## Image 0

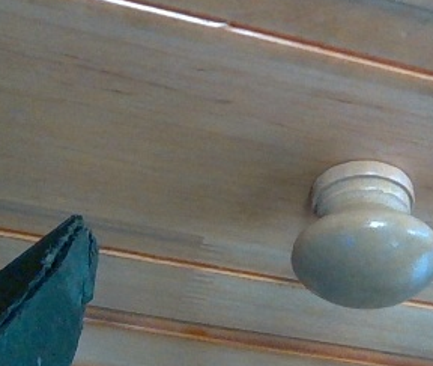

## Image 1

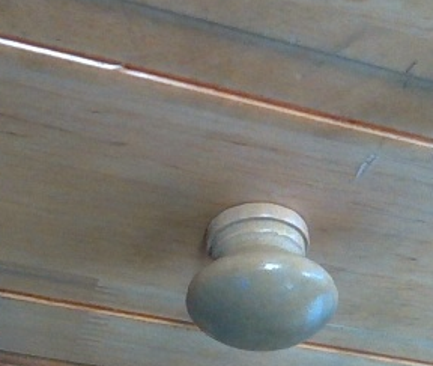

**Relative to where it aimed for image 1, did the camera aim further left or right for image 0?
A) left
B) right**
A

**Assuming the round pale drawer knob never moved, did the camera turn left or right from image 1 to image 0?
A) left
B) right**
A

